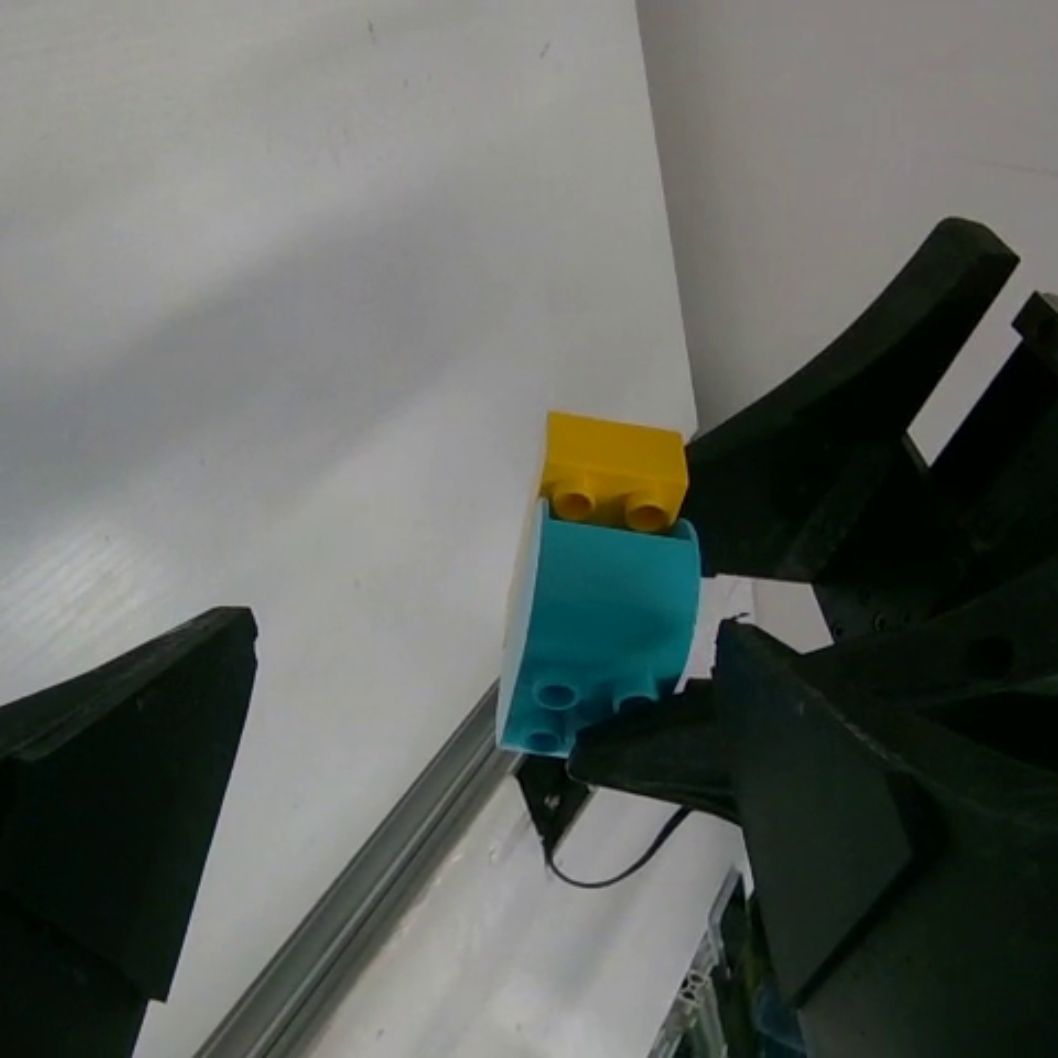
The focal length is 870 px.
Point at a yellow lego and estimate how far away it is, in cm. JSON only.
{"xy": [618, 474], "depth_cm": 18.5}
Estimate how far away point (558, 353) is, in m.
0.572
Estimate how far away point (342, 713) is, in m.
0.454
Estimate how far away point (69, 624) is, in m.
0.327
